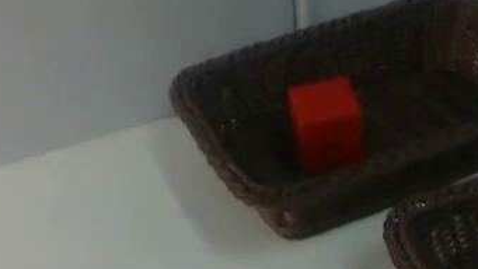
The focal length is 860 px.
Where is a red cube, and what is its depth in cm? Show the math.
Pixel: (325, 111)
Endpoints: (295, 131), (361, 118)
Span in the image = sqrt((361 - 295)^2 + (131 - 118)^2) = 67 px
True span ≈ 5.1 cm
Depth = focal length * true span / span in the image = 860 * 5.1 / 67 = 65.5 cm
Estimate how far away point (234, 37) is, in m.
0.75
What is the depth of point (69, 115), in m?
0.74
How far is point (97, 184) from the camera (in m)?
0.72
